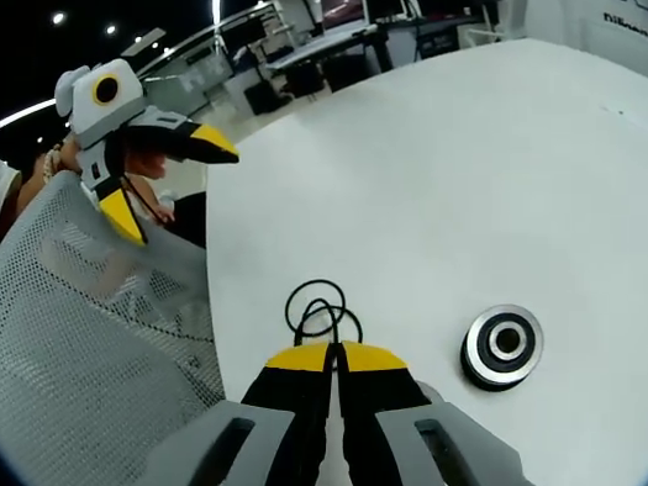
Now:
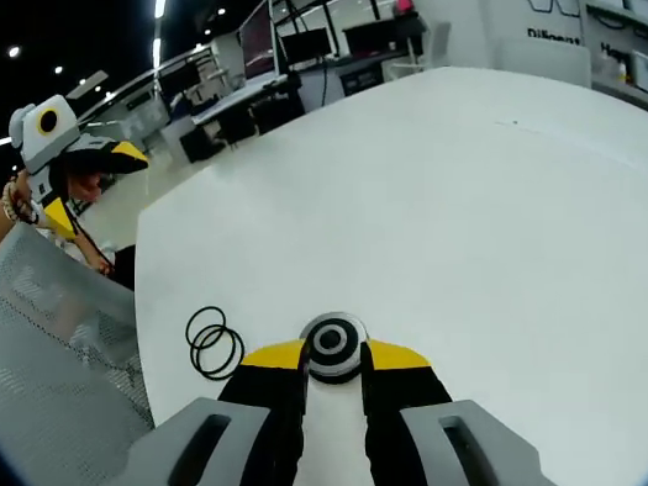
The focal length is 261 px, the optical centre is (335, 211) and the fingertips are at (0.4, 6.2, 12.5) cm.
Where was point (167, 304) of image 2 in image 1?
[239, 264]
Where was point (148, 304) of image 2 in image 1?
[223, 270]
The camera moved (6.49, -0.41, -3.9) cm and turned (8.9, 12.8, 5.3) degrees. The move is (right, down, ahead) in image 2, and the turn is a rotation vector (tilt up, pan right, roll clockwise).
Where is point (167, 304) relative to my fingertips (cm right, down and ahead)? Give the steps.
In image 1: (239, 264)
Lens distortion: too large to triangulate
Estimated depth ≈ 21.5 cm
Right of the camera ≈ -17.3 cm
Down from the camera ≈ 9.5 cm
From the fingertips = (right, down, depth) − fingertips = (-17.3, 9.5, 21.5) − (0.4, 6.2, 12.5) = (-17.7, 3.3, 9.0) cm
Between the fingers? no
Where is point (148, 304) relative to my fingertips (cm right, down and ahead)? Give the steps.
In image 1: (223, 270)
Lens distortion: too large to triangulate
Estimated depth ≈ 22.0 cm
Right of the camera ≈ -20.6 cm
Down from the camera ≈ 10.2 cm
From the fingertips = (right, down, depth) − fingertips = (-20.6, 10.2, 22.0) − (0.4, 6.2, 12.5) = (-21.0, 4.0, 9.5) cm
Between the fingers? no
